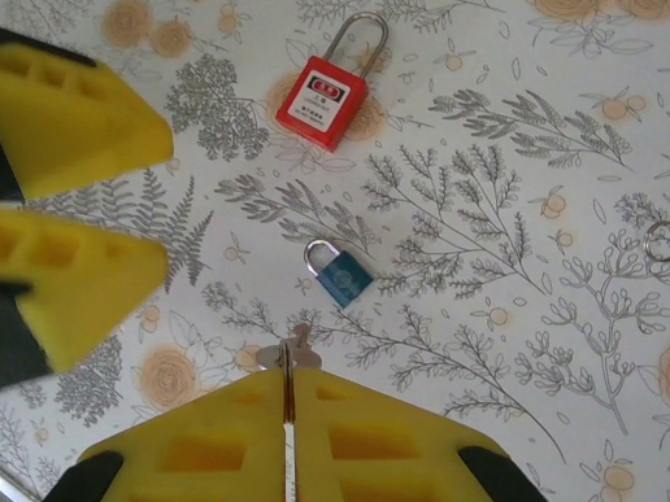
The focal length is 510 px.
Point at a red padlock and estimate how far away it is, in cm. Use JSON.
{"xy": [321, 105], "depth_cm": 29.9}
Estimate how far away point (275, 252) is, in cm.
31.4
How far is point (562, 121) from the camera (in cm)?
28.1
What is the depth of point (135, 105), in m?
0.166
